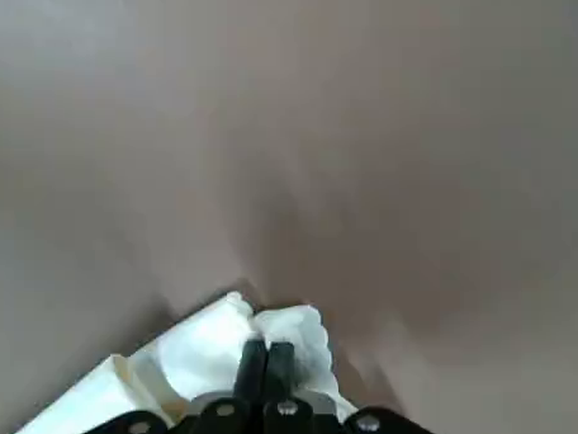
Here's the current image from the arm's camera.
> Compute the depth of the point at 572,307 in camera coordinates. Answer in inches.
About 5.6 inches.
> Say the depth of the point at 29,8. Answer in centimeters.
About 18.1 centimeters.
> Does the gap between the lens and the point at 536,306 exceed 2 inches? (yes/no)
Yes.
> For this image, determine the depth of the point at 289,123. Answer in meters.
About 0.159 meters.
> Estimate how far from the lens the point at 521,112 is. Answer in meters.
About 0.141 meters.
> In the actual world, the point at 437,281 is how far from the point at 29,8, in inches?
About 6.9 inches.
